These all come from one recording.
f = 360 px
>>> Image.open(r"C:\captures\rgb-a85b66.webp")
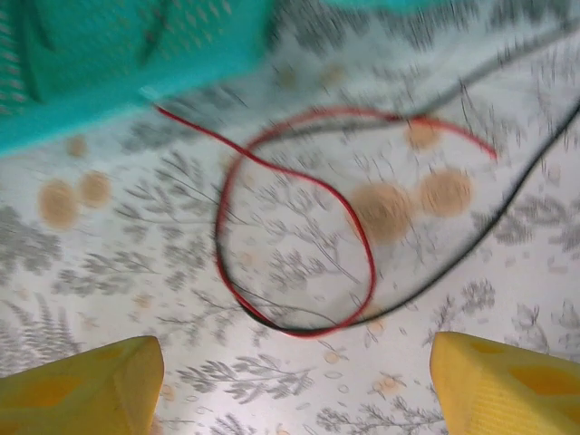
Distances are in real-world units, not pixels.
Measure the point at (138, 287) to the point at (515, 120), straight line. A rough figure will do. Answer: about 28 centimeters
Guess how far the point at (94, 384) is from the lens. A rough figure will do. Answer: about 7 centimeters
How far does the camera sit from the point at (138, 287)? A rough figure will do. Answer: about 28 centimeters
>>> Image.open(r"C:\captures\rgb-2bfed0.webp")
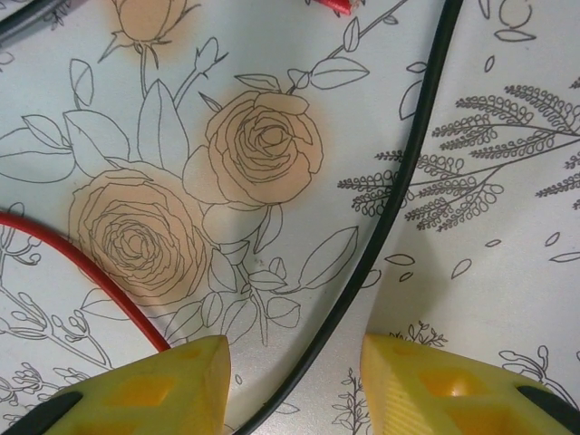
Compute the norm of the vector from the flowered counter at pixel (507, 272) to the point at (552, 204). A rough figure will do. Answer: about 2 centimeters
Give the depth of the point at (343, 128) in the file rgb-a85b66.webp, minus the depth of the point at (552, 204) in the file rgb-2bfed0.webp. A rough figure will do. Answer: 15 centimeters
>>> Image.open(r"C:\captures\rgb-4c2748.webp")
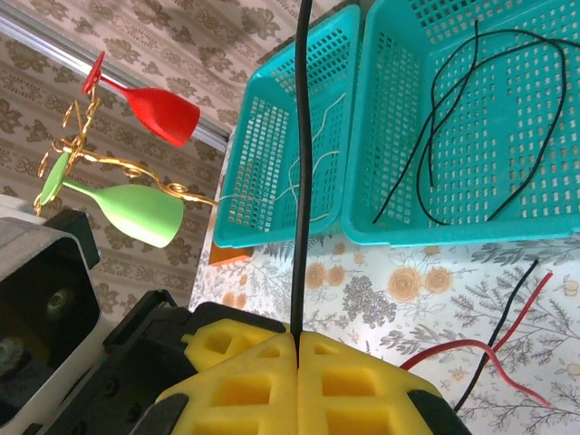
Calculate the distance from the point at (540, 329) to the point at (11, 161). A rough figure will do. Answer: about 83 centimeters
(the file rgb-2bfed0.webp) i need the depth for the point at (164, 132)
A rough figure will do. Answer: about 8 centimeters
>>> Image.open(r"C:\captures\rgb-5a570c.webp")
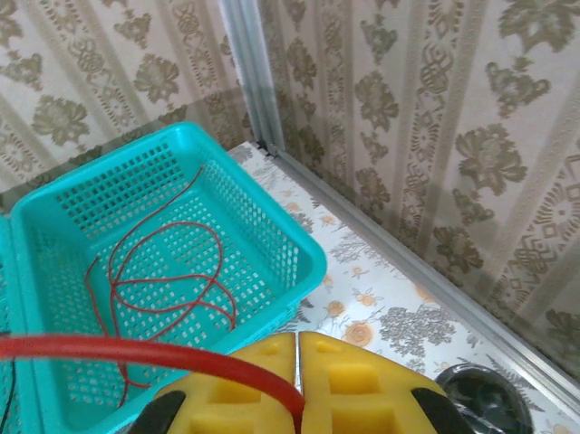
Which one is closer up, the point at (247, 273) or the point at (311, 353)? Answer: the point at (311, 353)
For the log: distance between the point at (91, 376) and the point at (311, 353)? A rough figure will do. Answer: about 34 centimeters
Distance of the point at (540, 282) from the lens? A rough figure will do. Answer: about 34 centimeters
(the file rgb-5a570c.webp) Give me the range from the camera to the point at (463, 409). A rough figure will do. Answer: about 23 centimeters
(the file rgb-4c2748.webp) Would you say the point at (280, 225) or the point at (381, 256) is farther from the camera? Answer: the point at (280, 225)
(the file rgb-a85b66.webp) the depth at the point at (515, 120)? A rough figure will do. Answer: about 20 centimeters
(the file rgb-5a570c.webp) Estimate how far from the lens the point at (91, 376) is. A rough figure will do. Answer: about 33 centimeters
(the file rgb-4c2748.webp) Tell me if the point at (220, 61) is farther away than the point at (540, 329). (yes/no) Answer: yes
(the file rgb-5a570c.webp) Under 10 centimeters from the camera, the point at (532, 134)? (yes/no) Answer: no
